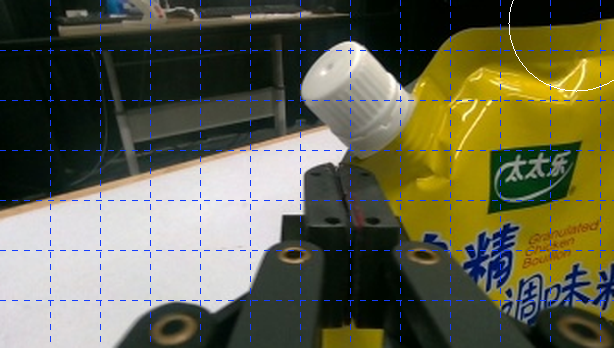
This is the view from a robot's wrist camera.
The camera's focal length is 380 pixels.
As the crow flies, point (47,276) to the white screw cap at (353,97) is 31.8 cm.
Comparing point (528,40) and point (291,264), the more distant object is point (528,40).
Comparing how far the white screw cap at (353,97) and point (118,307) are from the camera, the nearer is the white screw cap at (353,97).
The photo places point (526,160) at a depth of 12.2 cm.
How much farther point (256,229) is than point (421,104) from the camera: 23.6 cm.
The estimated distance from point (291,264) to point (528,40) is 10.8 cm.
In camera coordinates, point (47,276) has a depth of 30.2 cm.
